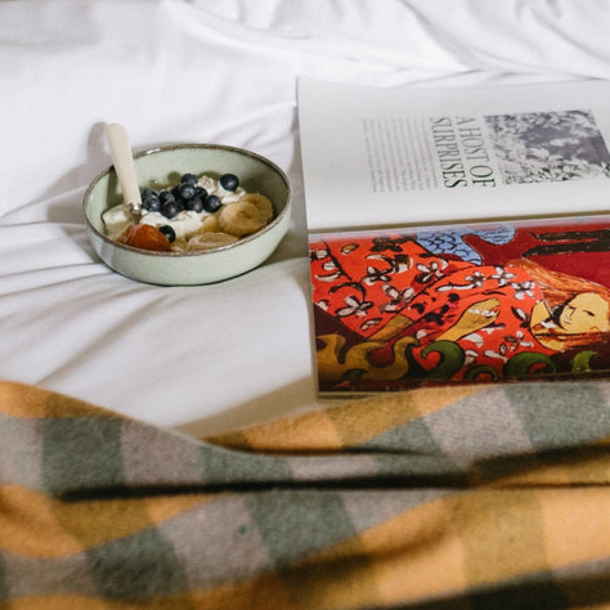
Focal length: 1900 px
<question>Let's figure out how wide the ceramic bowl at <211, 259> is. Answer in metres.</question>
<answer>0.15 metres</answer>
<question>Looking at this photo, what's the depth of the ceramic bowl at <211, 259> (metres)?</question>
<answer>1.32 metres</answer>
